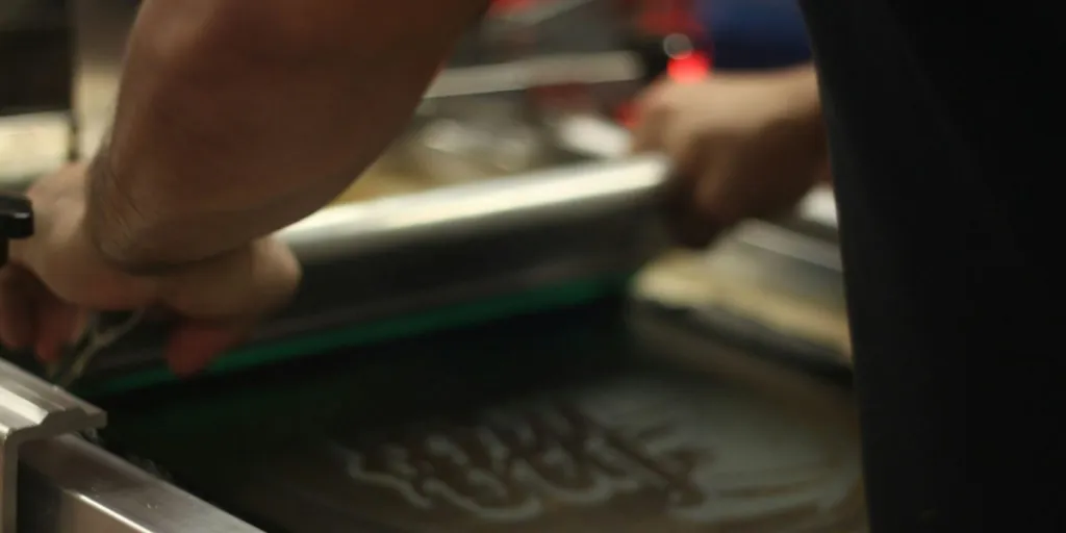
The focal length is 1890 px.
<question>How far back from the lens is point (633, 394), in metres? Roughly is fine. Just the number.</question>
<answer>1.15</answer>
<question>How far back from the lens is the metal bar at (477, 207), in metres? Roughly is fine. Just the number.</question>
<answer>1.18</answer>
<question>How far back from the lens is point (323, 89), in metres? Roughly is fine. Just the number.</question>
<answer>0.83</answer>
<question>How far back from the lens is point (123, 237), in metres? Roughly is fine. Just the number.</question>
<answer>0.89</answer>
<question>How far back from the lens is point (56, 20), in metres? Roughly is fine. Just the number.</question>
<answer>1.24</answer>
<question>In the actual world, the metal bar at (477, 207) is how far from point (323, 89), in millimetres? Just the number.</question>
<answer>353</answer>
